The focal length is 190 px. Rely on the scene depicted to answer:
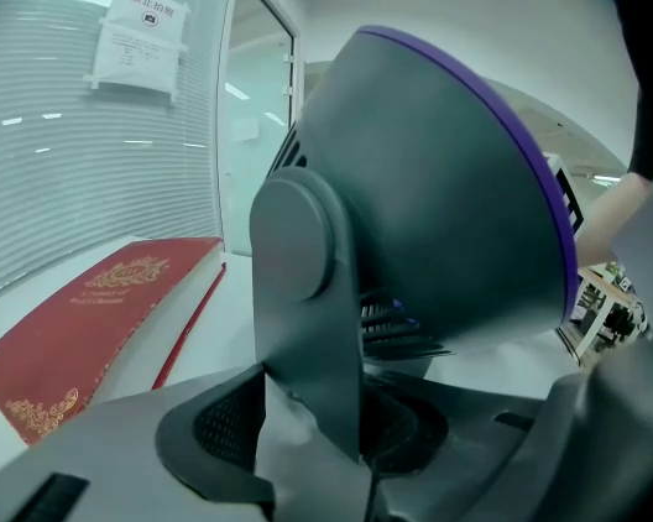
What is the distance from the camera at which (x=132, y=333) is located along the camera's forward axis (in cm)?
7.1

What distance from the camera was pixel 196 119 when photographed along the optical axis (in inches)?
23.32

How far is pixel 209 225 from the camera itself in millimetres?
822

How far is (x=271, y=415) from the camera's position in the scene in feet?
0.293

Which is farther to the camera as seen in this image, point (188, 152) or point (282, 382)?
point (188, 152)

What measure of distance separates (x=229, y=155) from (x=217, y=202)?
1101 mm

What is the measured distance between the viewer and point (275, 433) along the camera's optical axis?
0.259ft

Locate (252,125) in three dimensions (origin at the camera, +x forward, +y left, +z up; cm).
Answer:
(143.9, 62.8, 125.4)

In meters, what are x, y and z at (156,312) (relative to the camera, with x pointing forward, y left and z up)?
(0.097, 0.119, -0.035)

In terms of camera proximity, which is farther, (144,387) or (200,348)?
(200,348)

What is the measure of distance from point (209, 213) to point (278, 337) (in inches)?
37.57

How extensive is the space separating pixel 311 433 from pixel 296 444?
1.1cm

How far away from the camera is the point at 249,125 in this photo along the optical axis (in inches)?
56.50

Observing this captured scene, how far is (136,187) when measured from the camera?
1.400 feet

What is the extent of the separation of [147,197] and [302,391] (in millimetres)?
793

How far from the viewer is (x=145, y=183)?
1.497 feet

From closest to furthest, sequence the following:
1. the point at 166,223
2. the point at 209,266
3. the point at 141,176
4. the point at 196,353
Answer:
the point at 196,353
the point at 209,266
the point at 141,176
the point at 166,223

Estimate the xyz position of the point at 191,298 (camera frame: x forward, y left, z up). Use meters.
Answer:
(0.152, 0.132, -0.035)

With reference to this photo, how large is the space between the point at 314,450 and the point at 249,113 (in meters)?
2.072

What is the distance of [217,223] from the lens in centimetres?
86.7

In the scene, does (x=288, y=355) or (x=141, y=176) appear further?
(x=141, y=176)

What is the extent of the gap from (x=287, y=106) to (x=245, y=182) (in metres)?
0.801

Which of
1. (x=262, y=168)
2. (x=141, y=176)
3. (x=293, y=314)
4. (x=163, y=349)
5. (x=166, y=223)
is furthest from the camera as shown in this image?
(x=262, y=168)
